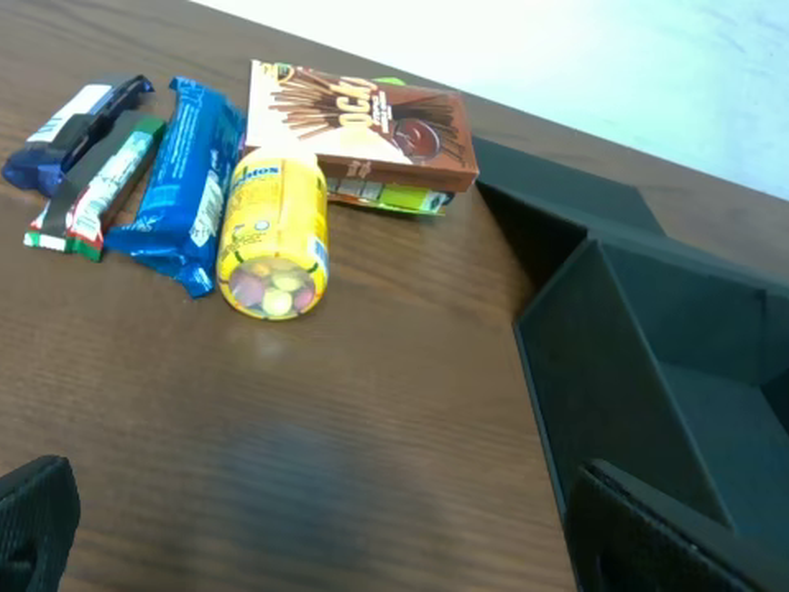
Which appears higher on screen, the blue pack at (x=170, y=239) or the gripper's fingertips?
The blue pack at (x=170, y=239).
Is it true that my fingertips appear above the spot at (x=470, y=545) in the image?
Yes.
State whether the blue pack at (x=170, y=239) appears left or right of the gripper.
Left.
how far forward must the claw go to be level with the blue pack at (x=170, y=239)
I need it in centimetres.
17.8 cm.
